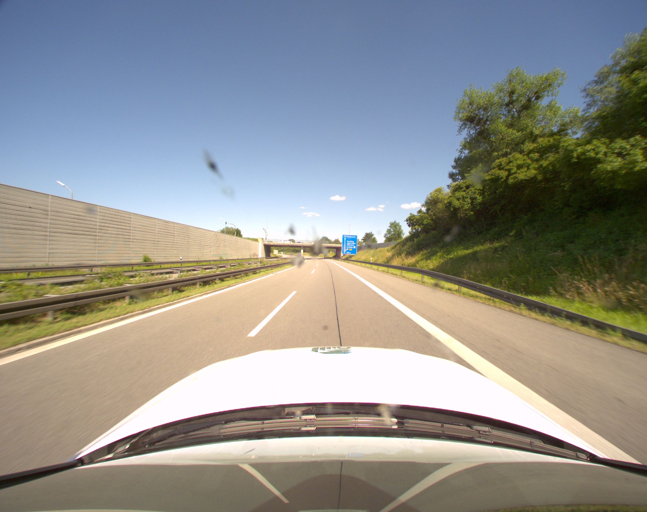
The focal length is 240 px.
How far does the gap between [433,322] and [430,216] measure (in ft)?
102

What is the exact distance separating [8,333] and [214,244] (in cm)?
4707

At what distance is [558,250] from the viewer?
10914mm

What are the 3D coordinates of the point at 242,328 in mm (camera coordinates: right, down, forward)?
(-1857, 1588, 5243)

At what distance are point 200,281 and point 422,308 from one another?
937 centimetres

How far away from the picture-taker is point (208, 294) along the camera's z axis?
1049 cm

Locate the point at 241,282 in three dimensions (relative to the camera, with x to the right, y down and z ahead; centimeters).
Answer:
(-529, 167, 1477)

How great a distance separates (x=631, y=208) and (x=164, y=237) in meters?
42.5

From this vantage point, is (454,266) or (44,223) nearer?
(454,266)

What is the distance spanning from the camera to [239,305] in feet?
26.2

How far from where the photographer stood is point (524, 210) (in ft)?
62.1

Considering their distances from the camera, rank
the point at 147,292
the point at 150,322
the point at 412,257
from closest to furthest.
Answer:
the point at 150,322, the point at 147,292, the point at 412,257

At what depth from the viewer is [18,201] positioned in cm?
1729

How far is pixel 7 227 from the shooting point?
16793 millimetres

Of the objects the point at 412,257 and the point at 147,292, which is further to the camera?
the point at 412,257

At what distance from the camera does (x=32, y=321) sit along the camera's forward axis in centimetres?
519

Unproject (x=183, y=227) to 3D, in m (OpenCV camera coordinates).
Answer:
(-22.46, -4.14, 37.68)

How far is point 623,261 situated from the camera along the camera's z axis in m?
8.10

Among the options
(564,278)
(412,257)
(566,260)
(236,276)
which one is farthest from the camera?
(412,257)

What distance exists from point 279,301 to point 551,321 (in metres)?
7.35

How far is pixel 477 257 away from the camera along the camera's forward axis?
16083 mm

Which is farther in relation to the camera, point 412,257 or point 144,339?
point 412,257

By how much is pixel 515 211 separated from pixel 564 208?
5243 mm
